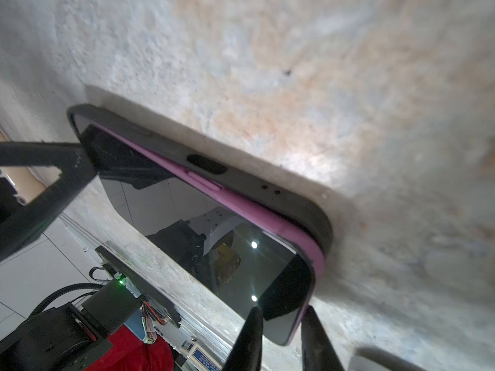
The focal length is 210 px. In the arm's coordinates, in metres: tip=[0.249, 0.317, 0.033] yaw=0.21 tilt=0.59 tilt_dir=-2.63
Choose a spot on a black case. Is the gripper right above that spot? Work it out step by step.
Black case: pixel (242, 179)
Spot straight below the gripper: (275, 319)
Error right in the picture ≈ -0.021 m
Error up in the picture ≈ 0.057 m
Picture right, in the arm's axes = (cos(yaw), sin(yaw)) = (cos(0.21), sin(0.21)) = (0.978, 0.208)
Picture up, in the arm's axes = (-sin(yaw), cos(yaw)) = (-0.208, 0.978)
Move = error right * picture right + error up * picture up = -0.021 * (0.978, 0.208) + 0.057 * (-0.208, 0.978) = (-0.032, 0.051) m
Target = tip + move = (0.249, 0.317) + (-0.032, 0.051) = (0.217, 0.368) m
Distance to move = sqrt((-0.032)^2 + 0.051^2) = 0.060 m
Lined up (within 0.02 m)? 0.060 >= 0.02, so no
